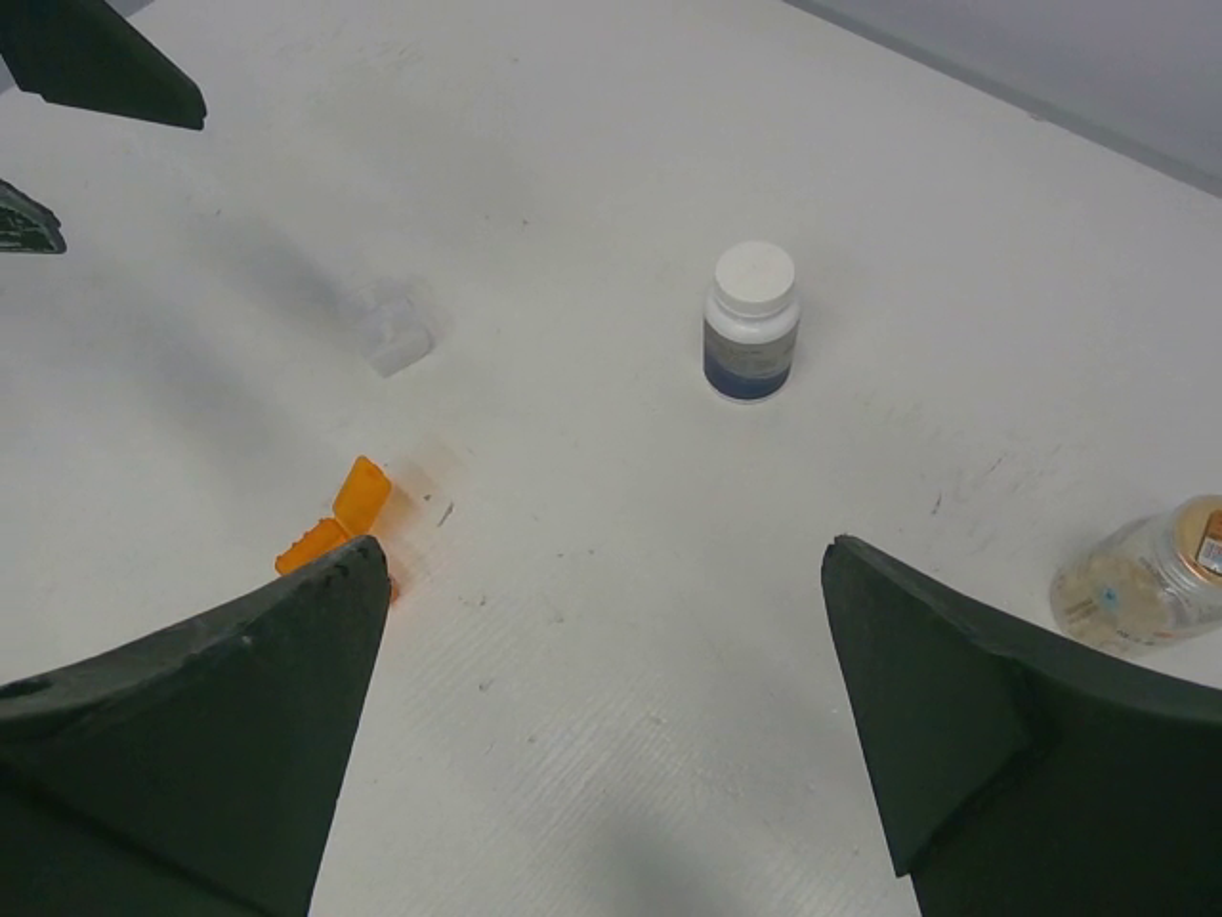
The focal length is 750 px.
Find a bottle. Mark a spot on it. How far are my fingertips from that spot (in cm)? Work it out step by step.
Where the fingertips would meet: pixel (606, 551), depth ~ 14.9 cm
Bottle: pixel (1142, 593), depth ~ 29.5 cm
Ahead = object depth - fingertip depth = 29.5 - 14.9 = 14.6 cm
Right of the fingertips ~ 21.3 cm
Down from the fingertips ~ 3.4 cm
Straight-line distance = sqrt(ahead**2 + right**2 + down**2) = sqrt(14.6**2 + 21.3**2 + 3.4**2) = 26.0 cm
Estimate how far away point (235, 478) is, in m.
0.44
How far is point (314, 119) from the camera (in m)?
0.58
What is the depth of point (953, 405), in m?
0.41
